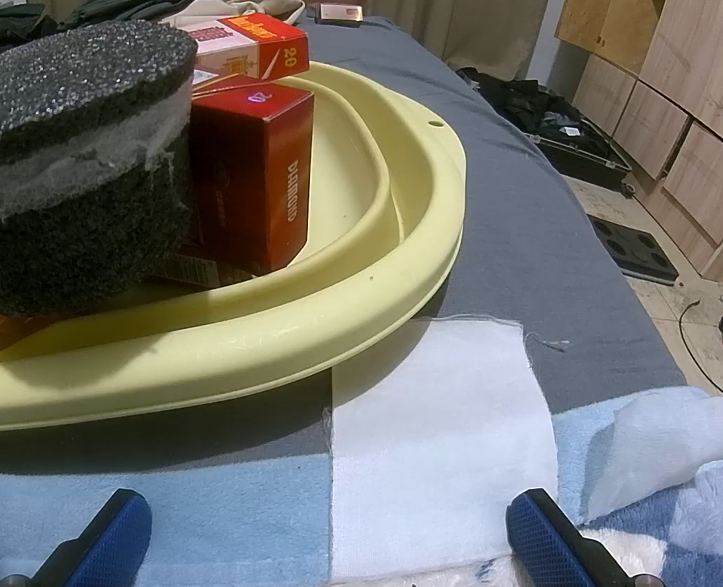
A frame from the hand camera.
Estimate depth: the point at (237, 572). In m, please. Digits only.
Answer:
0.075
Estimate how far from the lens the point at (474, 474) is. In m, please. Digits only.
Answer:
0.096
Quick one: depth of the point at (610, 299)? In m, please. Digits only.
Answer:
0.152
